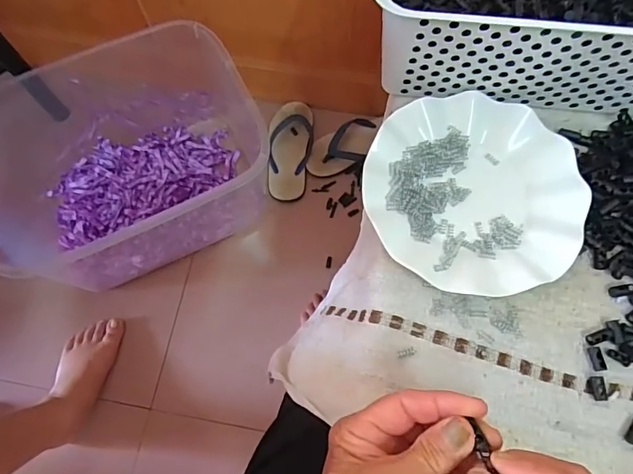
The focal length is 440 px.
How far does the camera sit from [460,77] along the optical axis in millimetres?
392

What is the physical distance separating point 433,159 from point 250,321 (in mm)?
598

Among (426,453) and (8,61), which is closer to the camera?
(426,453)

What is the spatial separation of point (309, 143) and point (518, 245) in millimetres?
630

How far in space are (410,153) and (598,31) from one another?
0.162 m

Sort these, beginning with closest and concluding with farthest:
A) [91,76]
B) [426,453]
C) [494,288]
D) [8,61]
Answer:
[426,453] < [494,288] < [8,61] < [91,76]

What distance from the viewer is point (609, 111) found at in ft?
1.354

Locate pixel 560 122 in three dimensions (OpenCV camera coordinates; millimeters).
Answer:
(228, -107, 414)

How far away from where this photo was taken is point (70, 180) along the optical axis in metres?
0.884

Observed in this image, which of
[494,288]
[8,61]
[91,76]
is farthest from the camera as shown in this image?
[91,76]

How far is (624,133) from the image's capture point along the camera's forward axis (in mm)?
402

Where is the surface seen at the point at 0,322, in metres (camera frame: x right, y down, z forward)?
(-0.566, 0.154, 0.796)

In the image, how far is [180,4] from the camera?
772 mm

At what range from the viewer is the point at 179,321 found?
858 mm

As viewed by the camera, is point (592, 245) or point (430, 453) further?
point (592, 245)

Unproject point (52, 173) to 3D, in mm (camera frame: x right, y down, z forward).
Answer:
(-552, -133, 927)

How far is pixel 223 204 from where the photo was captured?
89.8 cm

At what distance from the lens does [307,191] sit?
3.051 feet

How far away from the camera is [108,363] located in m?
0.802

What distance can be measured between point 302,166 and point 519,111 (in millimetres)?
573

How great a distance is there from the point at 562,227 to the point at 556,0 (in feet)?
0.630

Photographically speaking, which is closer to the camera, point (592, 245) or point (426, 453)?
point (426, 453)

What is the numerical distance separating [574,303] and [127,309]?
759 millimetres
